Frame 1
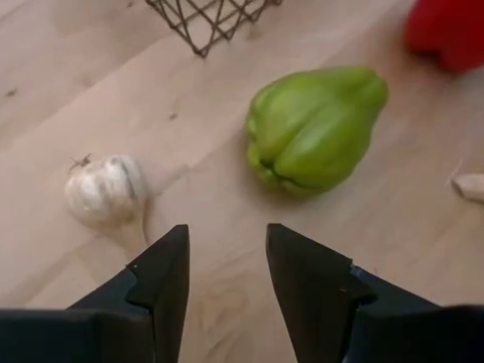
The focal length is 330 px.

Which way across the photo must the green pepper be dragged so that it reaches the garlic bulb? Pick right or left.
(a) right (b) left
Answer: b
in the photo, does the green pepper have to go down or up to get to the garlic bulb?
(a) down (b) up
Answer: a
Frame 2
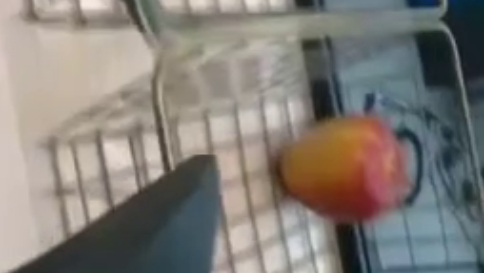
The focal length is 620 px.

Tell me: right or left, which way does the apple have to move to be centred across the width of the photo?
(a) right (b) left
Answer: b
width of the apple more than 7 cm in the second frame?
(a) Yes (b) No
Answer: a
